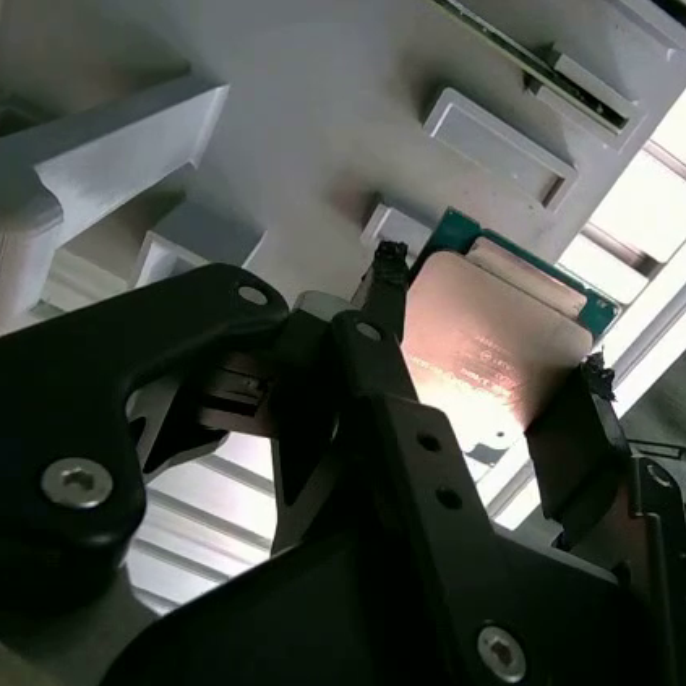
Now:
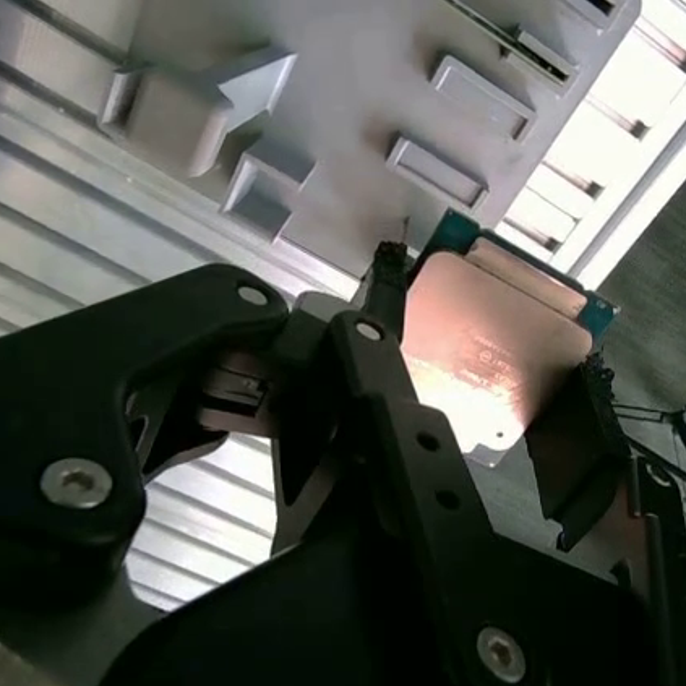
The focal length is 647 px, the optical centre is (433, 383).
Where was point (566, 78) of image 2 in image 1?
[624, 123]
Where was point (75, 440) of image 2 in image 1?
on the gripper
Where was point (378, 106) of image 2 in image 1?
[349, 157]
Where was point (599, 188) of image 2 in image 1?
[656, 265]
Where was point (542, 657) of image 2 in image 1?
on the gripper
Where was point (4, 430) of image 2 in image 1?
on the gripper
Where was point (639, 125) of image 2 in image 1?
out of view
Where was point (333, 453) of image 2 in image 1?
on the gripper
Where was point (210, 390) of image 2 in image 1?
on the gripper
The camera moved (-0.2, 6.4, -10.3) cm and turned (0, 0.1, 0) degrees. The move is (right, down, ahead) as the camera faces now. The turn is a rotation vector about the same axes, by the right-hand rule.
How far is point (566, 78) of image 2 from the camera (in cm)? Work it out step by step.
Match in image 1: (624, 123)
Lens distortion: small
Corrected for the turn = (624, 123) rotated by (0, -0.1, 0) degrees = (623, 123)
Shift in x = 623 − 566 = 57 px
Pixels from centre = 623 − 433 = 190 px
Depth = (focal length × move right − pixels from centre × move ahead) ÷ shift = (647 × (-0.2) − 190 × (-10.3)) ÷ 57 = (-129.4 − (-1957)) ÷ 57 = 1827.6 ÷ 57 = 32.1 cm
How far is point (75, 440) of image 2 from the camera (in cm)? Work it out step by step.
Match in image 1: it moves with the camera, so can't triangulate
Depth by eye ≈ 6.7 cm
